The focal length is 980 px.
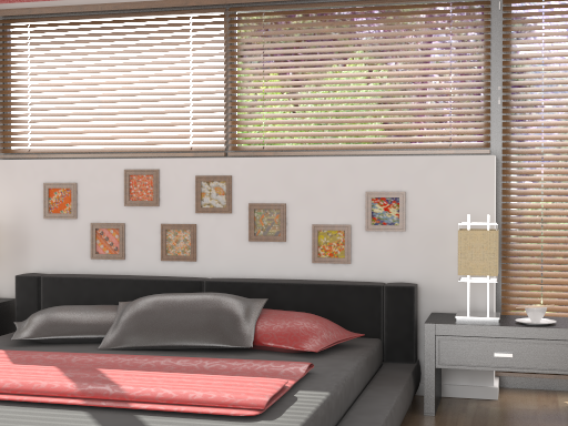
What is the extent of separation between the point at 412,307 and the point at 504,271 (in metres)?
0.66

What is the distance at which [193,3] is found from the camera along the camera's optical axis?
5.47m

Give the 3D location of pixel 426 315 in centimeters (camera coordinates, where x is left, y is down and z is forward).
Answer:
(-71, 51, 497)

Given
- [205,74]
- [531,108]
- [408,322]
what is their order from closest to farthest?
[408,322], [531,108], [205,74]

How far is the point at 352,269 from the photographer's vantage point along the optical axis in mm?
5050

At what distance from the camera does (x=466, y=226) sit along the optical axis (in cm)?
491

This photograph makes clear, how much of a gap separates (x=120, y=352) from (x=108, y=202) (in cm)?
122

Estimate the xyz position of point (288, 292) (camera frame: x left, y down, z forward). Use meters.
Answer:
(-0.02, 0.40, 4.93)

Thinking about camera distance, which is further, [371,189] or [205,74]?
[205,74]

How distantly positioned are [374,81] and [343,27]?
14.2 inches

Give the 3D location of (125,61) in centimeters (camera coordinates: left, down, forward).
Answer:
(92, -88, 566)

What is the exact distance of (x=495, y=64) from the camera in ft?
16.9

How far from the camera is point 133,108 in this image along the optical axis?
5.58m

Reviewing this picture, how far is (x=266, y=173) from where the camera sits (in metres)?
5.14

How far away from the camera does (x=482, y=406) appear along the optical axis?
474 cm

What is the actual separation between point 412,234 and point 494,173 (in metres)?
0.50

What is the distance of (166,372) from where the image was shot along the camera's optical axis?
3.76 metres

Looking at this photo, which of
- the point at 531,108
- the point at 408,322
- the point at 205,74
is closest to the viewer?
the point at 408,322

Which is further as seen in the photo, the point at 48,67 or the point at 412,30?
the point at 48,67

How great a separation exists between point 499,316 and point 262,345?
3.70 feet

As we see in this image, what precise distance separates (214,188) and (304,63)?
0.85m

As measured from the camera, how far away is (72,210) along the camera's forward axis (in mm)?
5387

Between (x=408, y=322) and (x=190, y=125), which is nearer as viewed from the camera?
(x=408, y=322)
